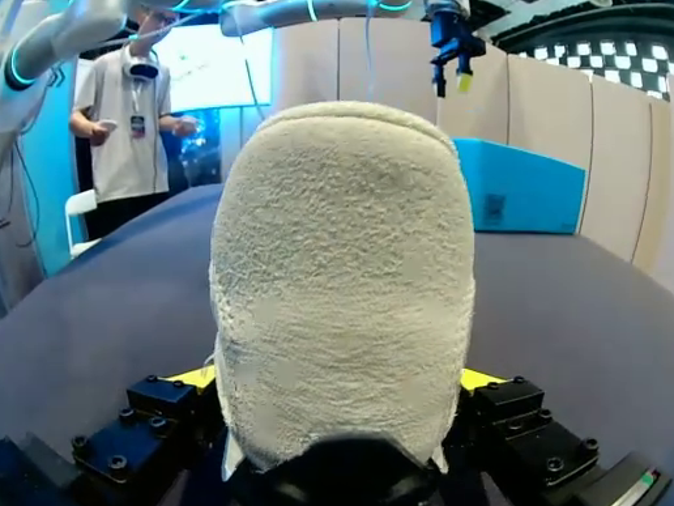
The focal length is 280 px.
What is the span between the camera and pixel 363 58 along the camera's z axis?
155.9 centimetres

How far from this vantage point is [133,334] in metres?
0.161

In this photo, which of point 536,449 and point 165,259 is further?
point 165,259

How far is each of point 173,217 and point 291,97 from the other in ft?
5.347

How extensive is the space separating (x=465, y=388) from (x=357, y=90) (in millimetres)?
1965

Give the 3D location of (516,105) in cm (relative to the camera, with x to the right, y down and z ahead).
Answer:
(148.1, -125.0, 168.7)

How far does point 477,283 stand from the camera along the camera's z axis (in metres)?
0.240

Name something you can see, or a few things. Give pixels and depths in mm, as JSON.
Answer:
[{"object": "shoe", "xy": [344, 273], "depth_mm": 57}]

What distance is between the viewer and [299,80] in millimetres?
1677

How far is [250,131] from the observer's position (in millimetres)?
1771

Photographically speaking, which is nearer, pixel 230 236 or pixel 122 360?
pixel 230 236

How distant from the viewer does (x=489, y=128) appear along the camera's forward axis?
5.776ft

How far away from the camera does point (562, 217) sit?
1.309ft

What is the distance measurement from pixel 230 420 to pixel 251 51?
6.883ft

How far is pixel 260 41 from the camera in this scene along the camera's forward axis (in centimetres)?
145.7

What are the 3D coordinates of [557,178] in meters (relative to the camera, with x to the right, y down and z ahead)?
(0.394, -0.140, 0.366)

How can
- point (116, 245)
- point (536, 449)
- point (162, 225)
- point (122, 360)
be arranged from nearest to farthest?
point (536, 449) < point (122, 360) < point (116, 245) < point (162, 225)

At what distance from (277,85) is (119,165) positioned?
1.352 metres
